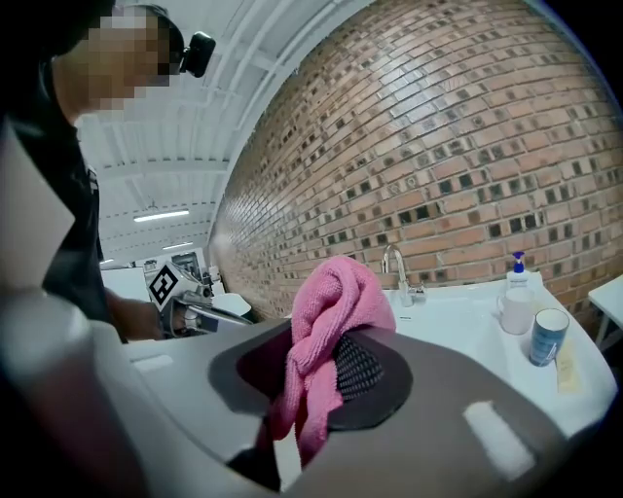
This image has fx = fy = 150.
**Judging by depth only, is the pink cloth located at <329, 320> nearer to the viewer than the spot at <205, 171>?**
Yes

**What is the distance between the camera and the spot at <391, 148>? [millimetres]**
483 millimetres

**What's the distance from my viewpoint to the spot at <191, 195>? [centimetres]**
265.7 centimetres

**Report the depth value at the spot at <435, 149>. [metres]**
0.371 metres

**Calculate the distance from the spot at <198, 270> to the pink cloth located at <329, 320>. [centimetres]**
470.8 centimetres

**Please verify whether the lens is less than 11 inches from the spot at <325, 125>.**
No

